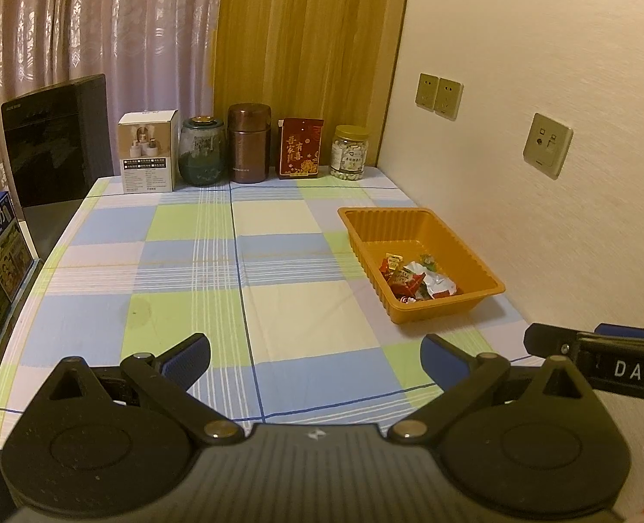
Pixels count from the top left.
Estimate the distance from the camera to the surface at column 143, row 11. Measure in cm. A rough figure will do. 102
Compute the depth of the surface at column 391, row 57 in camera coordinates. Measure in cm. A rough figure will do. 78
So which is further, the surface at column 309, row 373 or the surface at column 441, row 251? surface at column 441, row 251
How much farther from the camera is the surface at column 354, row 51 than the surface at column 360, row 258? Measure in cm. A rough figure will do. 18
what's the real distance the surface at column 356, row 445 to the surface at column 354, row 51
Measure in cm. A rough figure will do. 93
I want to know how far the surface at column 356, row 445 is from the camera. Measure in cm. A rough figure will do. 6
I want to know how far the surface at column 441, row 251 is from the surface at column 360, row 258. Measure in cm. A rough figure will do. 17
